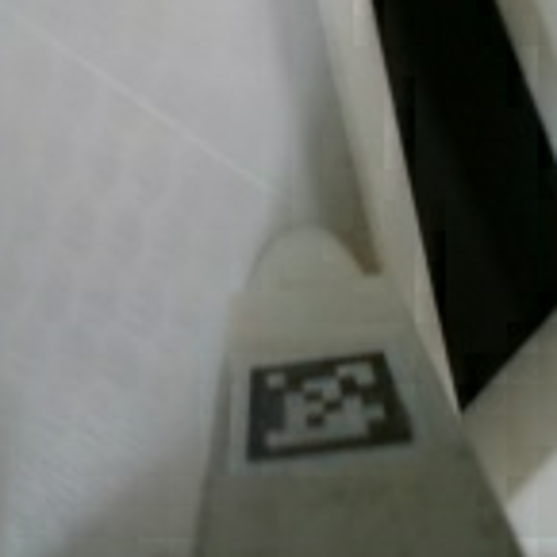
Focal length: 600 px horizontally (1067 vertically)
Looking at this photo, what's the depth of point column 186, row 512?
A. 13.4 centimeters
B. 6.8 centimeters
A
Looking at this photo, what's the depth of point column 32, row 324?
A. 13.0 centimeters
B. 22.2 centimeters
A
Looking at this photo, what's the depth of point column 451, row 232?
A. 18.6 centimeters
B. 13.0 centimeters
B
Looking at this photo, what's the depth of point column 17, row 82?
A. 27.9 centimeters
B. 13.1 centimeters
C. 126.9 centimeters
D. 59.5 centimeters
B
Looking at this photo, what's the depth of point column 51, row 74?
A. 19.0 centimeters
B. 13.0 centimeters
B
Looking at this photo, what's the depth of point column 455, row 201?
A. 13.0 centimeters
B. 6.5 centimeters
A
